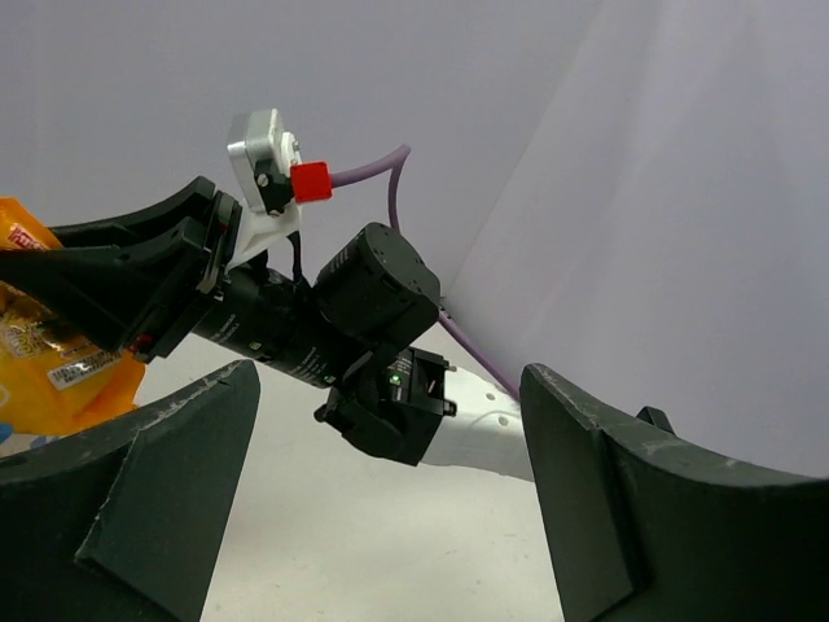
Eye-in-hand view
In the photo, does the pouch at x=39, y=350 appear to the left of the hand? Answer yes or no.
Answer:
yes
